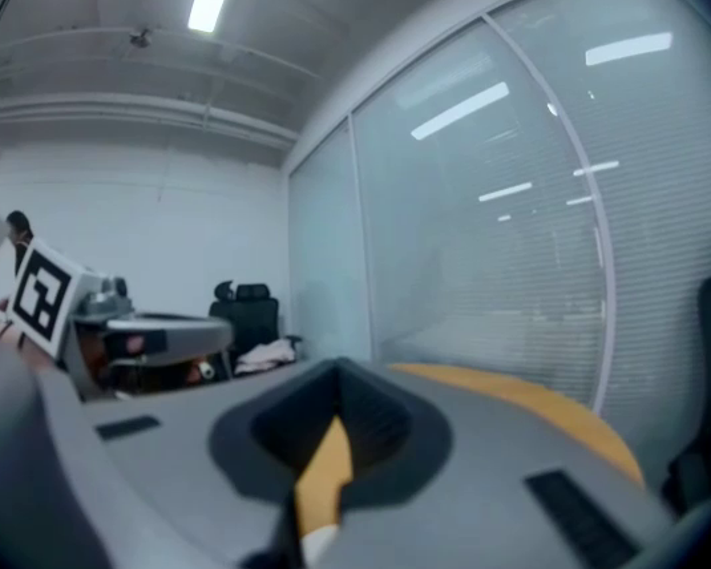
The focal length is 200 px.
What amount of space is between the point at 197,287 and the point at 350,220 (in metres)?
1.614

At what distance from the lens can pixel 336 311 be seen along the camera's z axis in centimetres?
147.1

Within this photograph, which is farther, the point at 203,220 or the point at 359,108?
the point at 203,220

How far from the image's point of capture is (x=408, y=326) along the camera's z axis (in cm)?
100.9

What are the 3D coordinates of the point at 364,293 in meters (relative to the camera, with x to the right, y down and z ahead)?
(0.057, 0.053, 1.224)

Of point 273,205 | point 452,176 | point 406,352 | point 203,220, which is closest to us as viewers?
point 452,176

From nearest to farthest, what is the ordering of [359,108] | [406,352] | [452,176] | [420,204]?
[452,176] → [420,204] → [406,352] → [359,108]

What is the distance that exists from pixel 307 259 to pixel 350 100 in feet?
4.571

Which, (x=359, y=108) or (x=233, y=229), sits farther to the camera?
(x=233, y=229)

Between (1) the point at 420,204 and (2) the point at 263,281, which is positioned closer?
(1) the point at 420,204

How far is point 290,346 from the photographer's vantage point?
1801 mm

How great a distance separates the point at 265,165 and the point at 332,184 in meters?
1.328

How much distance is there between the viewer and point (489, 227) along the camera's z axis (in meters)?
0.693

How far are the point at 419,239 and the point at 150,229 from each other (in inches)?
91.19

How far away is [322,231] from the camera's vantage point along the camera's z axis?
156.2 cm

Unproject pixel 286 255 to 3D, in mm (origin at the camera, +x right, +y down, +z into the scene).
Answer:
(-767, -313, 2120)

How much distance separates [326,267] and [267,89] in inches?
85.02

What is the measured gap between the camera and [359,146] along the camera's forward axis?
3.871 feet

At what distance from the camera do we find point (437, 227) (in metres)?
0.860

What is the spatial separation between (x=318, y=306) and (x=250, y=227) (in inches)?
47.26

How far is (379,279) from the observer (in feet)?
3.747

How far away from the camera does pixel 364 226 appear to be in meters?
1.202

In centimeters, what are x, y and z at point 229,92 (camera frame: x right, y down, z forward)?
(-153.0, -238.2, 153.4)
